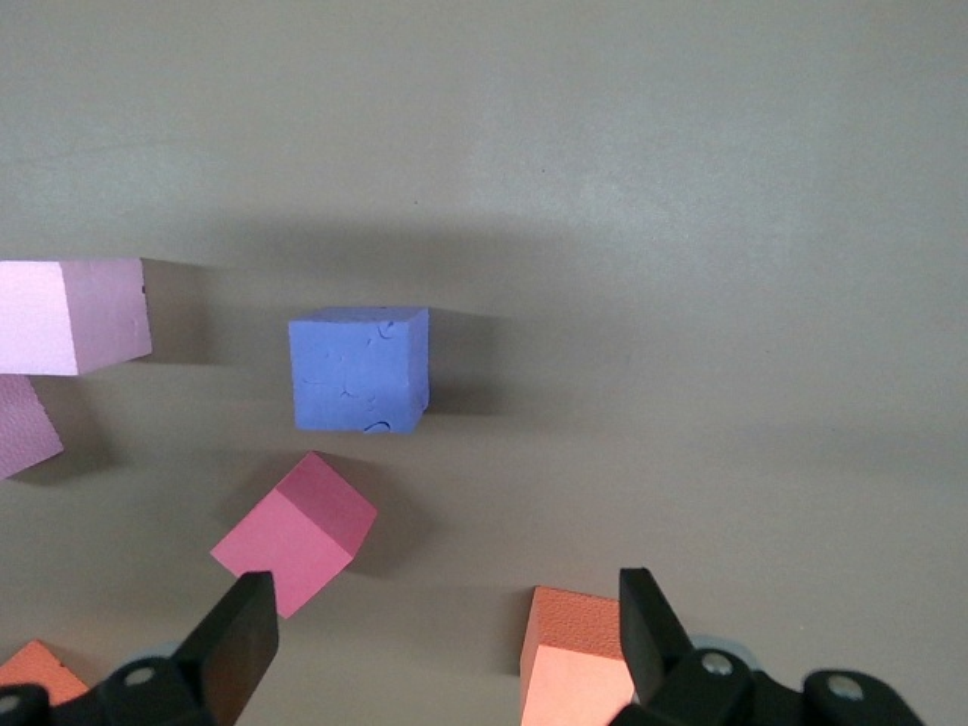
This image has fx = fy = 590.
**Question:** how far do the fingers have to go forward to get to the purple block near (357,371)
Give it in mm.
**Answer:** 143 millimetres

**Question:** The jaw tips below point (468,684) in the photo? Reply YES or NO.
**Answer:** NO

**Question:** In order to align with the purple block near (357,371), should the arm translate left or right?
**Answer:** left

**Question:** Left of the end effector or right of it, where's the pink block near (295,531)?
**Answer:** left

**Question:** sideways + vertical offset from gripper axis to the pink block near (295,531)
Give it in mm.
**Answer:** left: 94 millimetres, then down: 51 millimetres

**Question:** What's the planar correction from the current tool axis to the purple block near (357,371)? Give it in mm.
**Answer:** left: 54 millimetres, then up: 41 millimetres

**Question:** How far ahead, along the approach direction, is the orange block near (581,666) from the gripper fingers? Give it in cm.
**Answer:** 15.3 centimetres

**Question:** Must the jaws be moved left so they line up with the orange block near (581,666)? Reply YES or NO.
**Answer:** NO

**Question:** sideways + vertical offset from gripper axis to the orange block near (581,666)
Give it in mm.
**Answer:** right: 66 millimetres, then down: 130 millimetres

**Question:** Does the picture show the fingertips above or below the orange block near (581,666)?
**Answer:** above

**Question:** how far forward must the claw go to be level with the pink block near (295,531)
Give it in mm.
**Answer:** 155 millimetres

